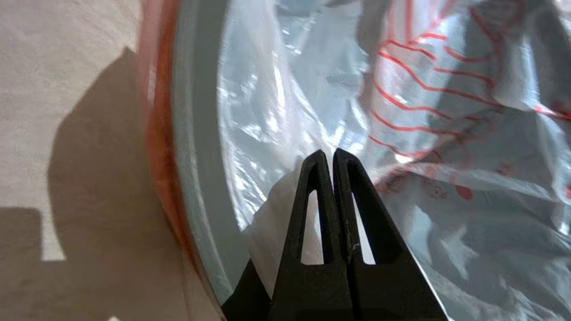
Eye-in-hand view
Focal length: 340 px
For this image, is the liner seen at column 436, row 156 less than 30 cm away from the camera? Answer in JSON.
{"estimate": true}
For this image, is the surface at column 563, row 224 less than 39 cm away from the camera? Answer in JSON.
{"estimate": true}
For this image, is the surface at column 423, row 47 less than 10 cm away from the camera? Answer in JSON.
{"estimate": false}
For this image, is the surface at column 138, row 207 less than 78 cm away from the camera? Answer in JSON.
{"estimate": true}
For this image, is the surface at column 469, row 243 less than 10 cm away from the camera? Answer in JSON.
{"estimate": false}
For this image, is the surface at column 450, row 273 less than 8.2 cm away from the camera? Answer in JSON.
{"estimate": false}
